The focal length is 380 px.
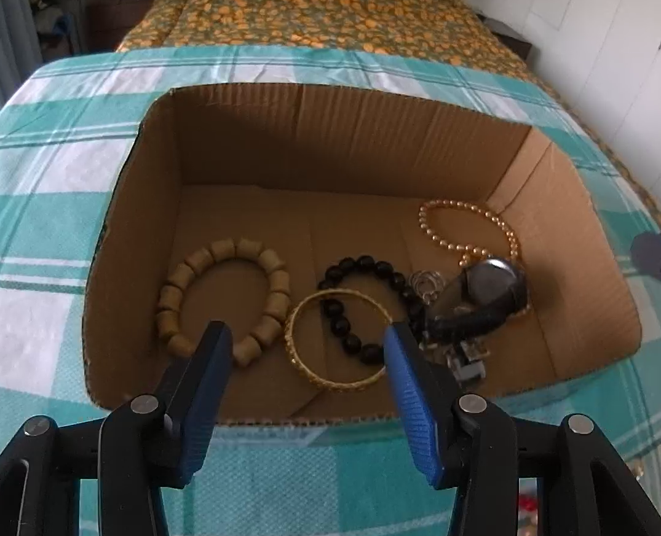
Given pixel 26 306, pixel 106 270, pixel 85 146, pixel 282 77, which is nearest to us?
pixel 106 270

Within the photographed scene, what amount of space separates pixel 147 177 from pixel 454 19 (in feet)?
6.738

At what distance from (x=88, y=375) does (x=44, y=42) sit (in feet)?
6.714

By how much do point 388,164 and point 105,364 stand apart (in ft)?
0.790

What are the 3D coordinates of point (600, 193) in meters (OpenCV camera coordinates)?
(0.356, -0.087, 0.399)

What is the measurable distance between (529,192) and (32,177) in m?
0.450

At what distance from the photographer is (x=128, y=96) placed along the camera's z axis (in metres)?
0.362

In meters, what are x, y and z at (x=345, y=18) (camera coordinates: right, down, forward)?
(0.081, -1.089, 1.409)

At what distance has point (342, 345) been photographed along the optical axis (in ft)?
0.750

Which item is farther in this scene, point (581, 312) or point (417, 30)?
point (417, 30)

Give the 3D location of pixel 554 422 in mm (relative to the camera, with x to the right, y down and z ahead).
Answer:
(159, 112, 219)

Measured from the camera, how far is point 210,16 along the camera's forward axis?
126.2cm

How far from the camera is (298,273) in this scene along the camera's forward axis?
25.4 centimetres

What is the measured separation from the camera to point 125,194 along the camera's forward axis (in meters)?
0.173

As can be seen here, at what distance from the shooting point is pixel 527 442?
0.235ft

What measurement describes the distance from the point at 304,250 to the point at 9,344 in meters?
0.222

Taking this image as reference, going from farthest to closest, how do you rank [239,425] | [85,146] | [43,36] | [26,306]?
[43,36], [85,146], [26,306], [239,425]

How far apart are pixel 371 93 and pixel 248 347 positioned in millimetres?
180

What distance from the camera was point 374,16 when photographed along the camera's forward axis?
1.484 m

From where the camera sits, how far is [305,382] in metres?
0.209

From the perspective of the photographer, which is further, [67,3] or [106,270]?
[67,3]

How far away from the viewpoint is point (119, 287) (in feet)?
0.537

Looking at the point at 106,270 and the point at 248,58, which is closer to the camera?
the point at 106,270
